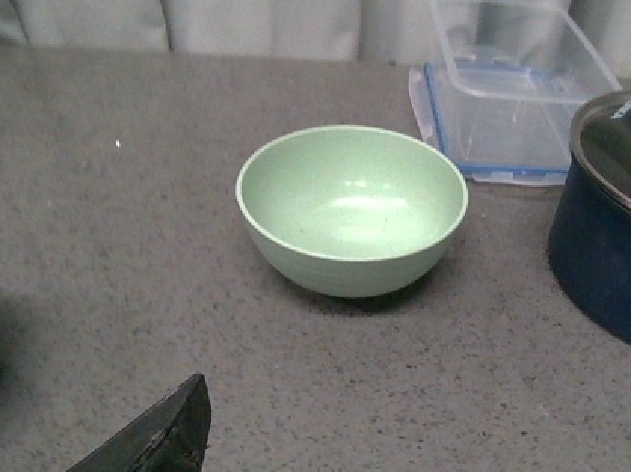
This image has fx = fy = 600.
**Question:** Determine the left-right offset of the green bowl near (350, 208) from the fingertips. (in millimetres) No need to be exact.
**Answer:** Measured left/right from the fingertips, the green bowl near (350, 208) sits 38 millimetres left.

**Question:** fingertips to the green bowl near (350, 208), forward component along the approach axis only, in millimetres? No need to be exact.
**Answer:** The remaining forward travel before the fingers are even with the green bowl near (350, 208) is 296 millimetres.

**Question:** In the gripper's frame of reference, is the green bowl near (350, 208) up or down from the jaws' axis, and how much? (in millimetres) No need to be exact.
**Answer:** The up/down move of the end effector in its own frame that lines it up with the green bowl near (350, 208) is 109 millimetres down.

